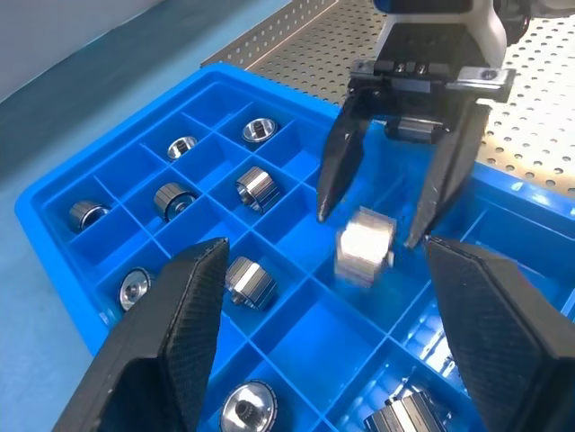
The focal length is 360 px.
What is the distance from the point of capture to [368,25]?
461 millimetres

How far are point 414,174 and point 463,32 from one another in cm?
9.8

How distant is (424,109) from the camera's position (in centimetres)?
18.2

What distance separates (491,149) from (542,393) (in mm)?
282

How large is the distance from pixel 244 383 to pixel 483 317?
0.154 m

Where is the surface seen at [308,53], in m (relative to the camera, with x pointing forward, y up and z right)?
(0.451, 0.214, 0.027)

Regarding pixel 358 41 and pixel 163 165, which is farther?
pixel 358 41

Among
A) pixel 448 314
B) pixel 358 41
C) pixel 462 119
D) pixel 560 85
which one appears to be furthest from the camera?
pixel 358 41

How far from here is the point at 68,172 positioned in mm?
304

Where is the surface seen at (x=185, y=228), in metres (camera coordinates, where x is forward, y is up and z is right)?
(0.274, -0.007, -0.080)

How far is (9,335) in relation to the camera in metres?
0.284

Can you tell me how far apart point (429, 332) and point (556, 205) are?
3.85 inches

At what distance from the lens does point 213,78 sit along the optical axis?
1.171 feet

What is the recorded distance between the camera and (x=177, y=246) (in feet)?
0.900

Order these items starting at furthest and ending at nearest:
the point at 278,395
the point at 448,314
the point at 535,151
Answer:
the point at 535,151, the point at 278,395, the point at 448,314

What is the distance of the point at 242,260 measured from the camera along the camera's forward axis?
0.230m

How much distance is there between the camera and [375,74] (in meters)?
0.178

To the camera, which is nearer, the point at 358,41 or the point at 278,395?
the point at 278,395

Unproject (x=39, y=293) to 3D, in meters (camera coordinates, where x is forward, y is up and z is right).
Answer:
(0.301, -0.065, -0.216)

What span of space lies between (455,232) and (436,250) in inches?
5.94

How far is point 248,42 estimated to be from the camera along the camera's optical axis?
1.464 ft

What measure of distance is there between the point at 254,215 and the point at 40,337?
196mm

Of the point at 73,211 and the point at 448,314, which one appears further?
the point at 73,211
